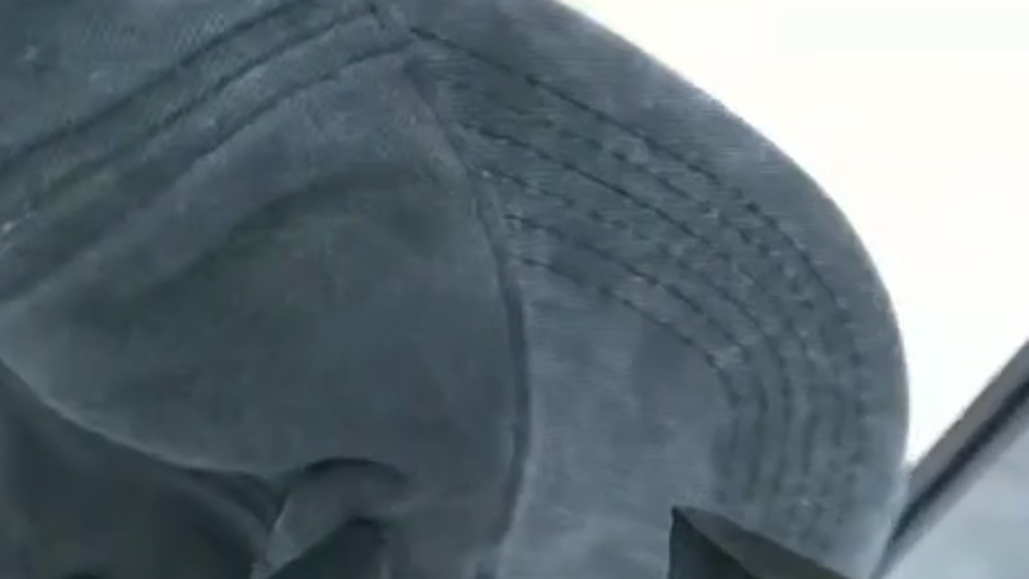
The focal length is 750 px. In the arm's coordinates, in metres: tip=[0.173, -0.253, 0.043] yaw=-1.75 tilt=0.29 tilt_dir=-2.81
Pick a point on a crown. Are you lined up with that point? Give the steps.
Crown: at (328, 490)
Spot straight below the gripper: (502, 462)
Gap right in the picture ≈ -0.027 m
Gap up in the picture ≈ 0.005 m (measured in the arm's xy plane; from this camera angle, the point appears below the landing spot)
Picture right, in the arm's axes = (cos(yaw), sin(yaw)) = (cos(-1.75), sin(-1.75)) = (-0.178, -0.984)
Picture up, in the arm's axes = (-sin(yaw), cos(yaw)) = (0.984, -0.178)
Move = gap right · picture right + gap up · picture up = -0.027 · (-0.178, -0.984) + 0.005 · (0.984, -0.178) = (0.010, 0.026) m
Target = tip + move = (0.173, -0.253) + (0.010, 0.026) = (0.183, -0.227) m
Length of the move = √(0.010² + 0.026²) = 0.028 m
Lined up (within 0.02 m)? 0.028 ≥ 0.02, so no
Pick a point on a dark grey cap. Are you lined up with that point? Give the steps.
Dark grey cap: at (404, 280)
Spot straight below the gripper: (502, 462)
Gap right in the picture ≈ -0.014 m
Gap up in the picture ≈ 0.033 m
Picture right, in the arm's axes = (cos(yaw), sin(yaw)) = (cos(-1.75), sin(-1.75)) = (-0.178, -0.984)
Picture up, in the arm's axes = (-sin(yaw), cos(yaw)) = (0.984, -0.178)
Move = gap right · picture right + gap up · picture up = -0.014 · (-0.178, -0.984) + 0.033 · (0.984, -0.178) = (0.035, 0.008) m
Target = tip + move = (0.173, -0.253) + (0.035, 0.008) = (0.208, -0.245) m
Length of the move = √(0.035² + 0.008²) = 0.036 m
Lined up (within 0.02 m)? 0.036 ≥ 0.02, so no
